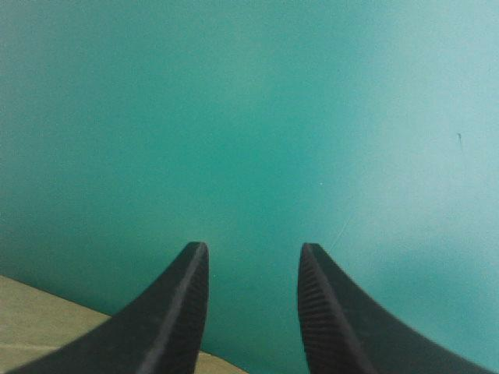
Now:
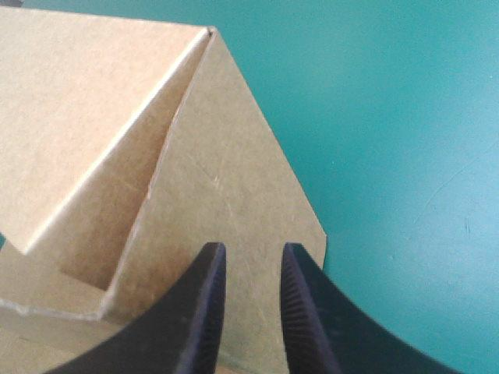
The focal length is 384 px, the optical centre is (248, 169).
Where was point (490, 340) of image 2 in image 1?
out of view
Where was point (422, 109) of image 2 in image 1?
[274, 223]
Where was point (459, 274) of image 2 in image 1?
out of view
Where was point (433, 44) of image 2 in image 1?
[271, 162]
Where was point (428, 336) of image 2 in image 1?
out of view
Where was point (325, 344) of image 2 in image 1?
on the gripper
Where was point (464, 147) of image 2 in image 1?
hidden
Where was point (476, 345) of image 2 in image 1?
out of view
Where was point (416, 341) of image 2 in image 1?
out of view
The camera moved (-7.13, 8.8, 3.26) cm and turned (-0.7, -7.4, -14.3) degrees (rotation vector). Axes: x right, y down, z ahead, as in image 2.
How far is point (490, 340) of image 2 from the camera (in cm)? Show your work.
Match in image 1: out of view, so can't triangulate
Estimated depth ~ 20.6 cm
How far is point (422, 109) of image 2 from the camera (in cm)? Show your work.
Match in image 1: (274, 223)
Lens distortion: small
With the camera's turn undone = (274, 223) rotated by (0.7, 7.4, 14.3) degrees = (310, 230)
Parallax in y = 230 - 109 = 121 px
Pixels from centre = 230 - 169 = 61 px
Depth = (focal length * move down - pixels from centre * move ahead) / parallax = (384 * 8.8 - 61 * 3.26) / 121 = (3379.2 - 198.86) / 121 = 3180.34 / 121 = 26.3 cm
